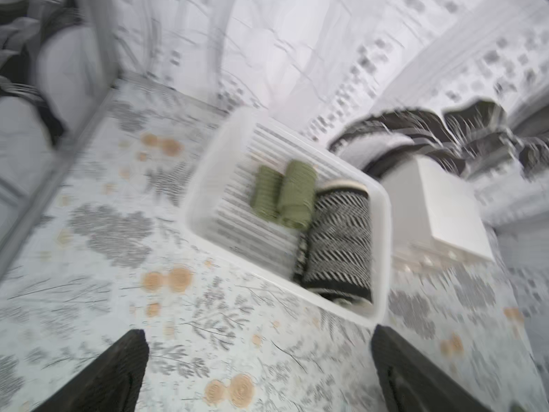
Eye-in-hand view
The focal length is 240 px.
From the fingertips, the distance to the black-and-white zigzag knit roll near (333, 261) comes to thirty-two centimetres.
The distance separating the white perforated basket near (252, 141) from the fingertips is forty-one centimetres.
